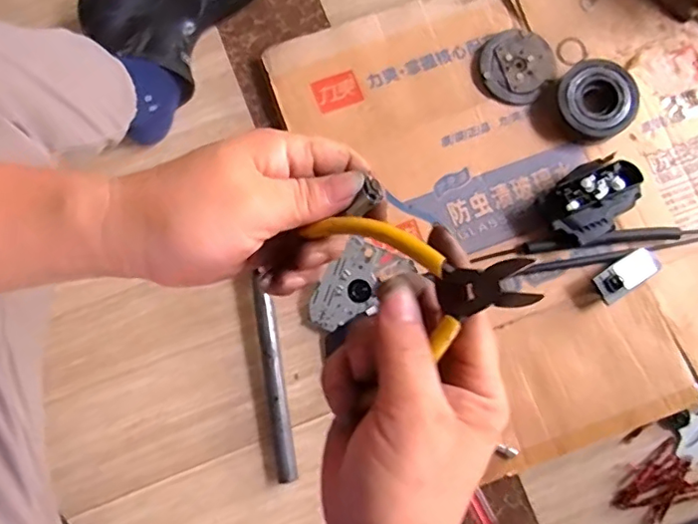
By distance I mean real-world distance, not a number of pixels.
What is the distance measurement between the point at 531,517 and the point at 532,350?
20.7 cm

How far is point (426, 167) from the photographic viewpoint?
0.75 m

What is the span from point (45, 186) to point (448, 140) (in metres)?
0.59

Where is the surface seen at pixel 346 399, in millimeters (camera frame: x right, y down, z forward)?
(-1, 65, 261)

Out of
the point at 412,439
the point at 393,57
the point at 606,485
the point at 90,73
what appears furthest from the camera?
the point at 393,57

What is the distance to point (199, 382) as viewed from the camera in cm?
72.1

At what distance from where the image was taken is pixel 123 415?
71.6 cm

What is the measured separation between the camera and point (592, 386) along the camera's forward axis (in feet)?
2.26

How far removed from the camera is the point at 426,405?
21.9cm

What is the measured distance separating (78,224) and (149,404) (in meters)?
0.53

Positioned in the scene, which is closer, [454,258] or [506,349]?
[454,258]

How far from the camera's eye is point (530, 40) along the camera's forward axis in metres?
0.77

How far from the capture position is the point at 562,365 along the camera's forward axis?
70.4cm

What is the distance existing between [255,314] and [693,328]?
557 millimetres

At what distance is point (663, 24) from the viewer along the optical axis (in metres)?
0.79

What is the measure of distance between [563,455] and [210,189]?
622 millimetres

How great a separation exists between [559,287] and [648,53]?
1.188ft

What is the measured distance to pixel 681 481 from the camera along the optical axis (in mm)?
692

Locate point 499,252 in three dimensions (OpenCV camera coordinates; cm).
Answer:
(19.7, -1.2, 73.0)

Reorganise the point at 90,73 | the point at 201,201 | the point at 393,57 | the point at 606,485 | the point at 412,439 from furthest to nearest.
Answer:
the point at 393,57 > the point at 606,485 > the point at 90,73 > the point at 201,201 > the point at 412,439

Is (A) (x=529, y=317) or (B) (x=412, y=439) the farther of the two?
(A) (x=529, y=317)

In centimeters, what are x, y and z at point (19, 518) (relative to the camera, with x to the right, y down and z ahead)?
(-23.1, 18.0, 39.1)

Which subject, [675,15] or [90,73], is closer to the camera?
[90,73]
